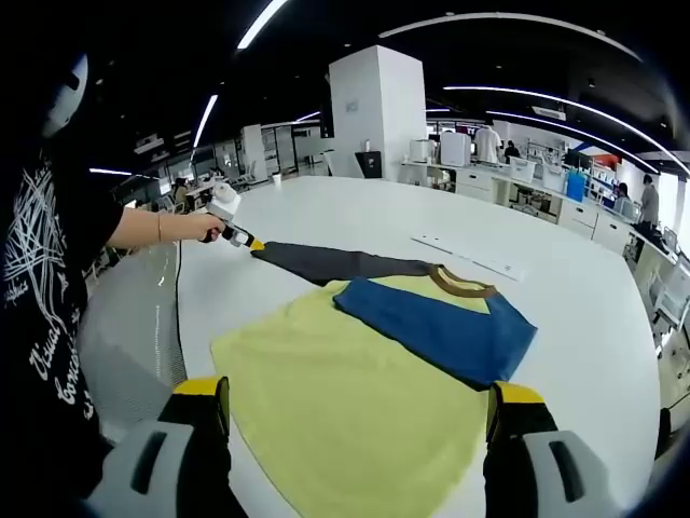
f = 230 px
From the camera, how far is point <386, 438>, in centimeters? 19.0 cm
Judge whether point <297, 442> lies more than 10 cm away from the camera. yes
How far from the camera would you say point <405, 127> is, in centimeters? 254.5 cm
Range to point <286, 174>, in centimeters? 558.1 cm
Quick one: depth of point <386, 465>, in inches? 6.4 in
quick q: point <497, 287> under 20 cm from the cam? no
